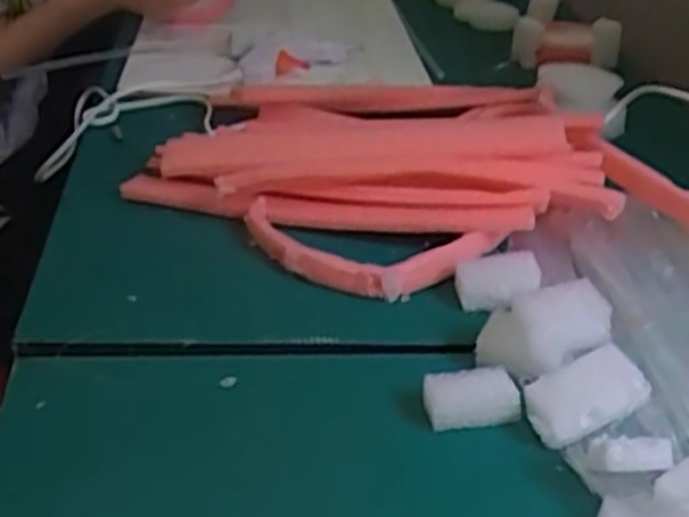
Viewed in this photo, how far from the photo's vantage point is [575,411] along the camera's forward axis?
45.4 cm

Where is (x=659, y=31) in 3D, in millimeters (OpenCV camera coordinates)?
(486, -350, 1351)

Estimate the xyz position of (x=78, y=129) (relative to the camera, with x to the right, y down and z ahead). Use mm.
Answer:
(-230, -112, 771)

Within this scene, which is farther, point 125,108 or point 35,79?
point 35,79

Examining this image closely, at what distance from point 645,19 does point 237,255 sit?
960 mm

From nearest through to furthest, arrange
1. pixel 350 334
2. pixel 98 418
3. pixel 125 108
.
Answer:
pixel 98 418 → pixel 350 334 → pixel 125 108

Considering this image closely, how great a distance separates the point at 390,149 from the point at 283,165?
7.9cm

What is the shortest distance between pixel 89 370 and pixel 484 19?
0.836 metres

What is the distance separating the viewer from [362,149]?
627 mm

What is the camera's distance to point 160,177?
2.165ft

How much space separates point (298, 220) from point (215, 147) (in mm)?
89

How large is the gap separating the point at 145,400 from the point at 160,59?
1.718ft

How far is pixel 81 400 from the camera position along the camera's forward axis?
473 mm

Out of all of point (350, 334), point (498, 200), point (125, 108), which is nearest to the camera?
point (350, 334)

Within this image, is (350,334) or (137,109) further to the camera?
(137,109)

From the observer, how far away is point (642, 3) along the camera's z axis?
1.298m

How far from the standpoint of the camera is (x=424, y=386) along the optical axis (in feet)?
1.536

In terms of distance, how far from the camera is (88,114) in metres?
0.769

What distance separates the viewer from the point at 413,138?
67.4 centimetres

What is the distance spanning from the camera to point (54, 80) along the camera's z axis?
0.958 meters

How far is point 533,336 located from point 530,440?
0.057m

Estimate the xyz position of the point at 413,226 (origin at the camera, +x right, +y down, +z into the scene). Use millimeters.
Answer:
(48, -22, 612)

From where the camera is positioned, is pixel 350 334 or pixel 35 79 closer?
pixel 350 334
